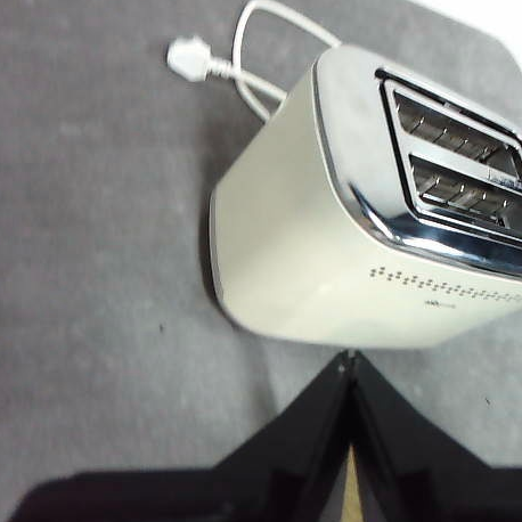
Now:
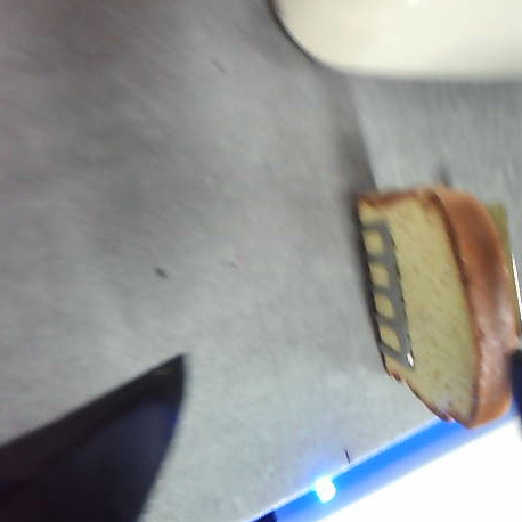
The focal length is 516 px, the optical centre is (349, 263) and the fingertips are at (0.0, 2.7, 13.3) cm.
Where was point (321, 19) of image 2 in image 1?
[254, 299]
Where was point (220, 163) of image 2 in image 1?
[154, 408]
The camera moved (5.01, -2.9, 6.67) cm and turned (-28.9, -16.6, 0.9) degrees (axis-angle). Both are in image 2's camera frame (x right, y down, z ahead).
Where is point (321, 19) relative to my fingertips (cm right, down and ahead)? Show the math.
Match in image 1: (254, 299)
Lens distortion: small
With the camera's turn undone = (254, 299) rotated by (28.9, 16.6, -0.9) degrees = (405, 23)
Disparity in x = 405 − 321 = 84 px
Pixels from centre = 405 − 349 = 56 px
Depth = (focal length × move right − pixels from centre × move ahead) / disparity = (516 × 5.01 − 56 × 6.67) / 84 = (2585.16 − 373.52) / 84 = 2211.64 / 84 = 26.3 cm
Right of the camera = (x − centre x) × depth / focal length = (321 − 349) × 26.3 / 516 = -1.4 cm
Down from the camera = (y − centre y) × depth / focal length = (19 − 263) × 26.3 / 516 = -12.4 cm
Offset = (right, down, depth) − fingertips = (-1.4, -12.4, 26.3) − (0.0, 2.7, 13.3) = (-1.4, -15.1, 13.0) cm
Between the fingers? no
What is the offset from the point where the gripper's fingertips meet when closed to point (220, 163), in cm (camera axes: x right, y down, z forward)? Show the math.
Match in image 1: (154, 408)
Lens distortion: small
With the camera's turn undone = (154, 408) rotated by (28.9, 16.6, -0.9) degrees = (316, 141)
Disparity in x = 316 − 220 = 96 px
Pixels from centre = 316 − 349 = -33 px
Depth = (focal length × move right − pixels from centre × move ahead) / disparity = (516 × 5.01 − (-33) × 6.67) / 96 = (2585.16 − (-220.11)) / 96 = 2805.27 / 96 = 29.2 cm
Right of the camera = (x − centre x) × depth / focal length = (220 − 349) × 29.2 / 516 = -7.3 cm
Down from the camera = (y − centre y) × depth / focal length = (163 − 263) × 29.2 / 516 = -5.7 cm
Offset = (right, down, depth) − fingertips = (-7.3, -5.7, 29.2) − (0.0, 2.7, 13.3) = (-7.3, -8.4, 15.9) cm
Between the fingers? no
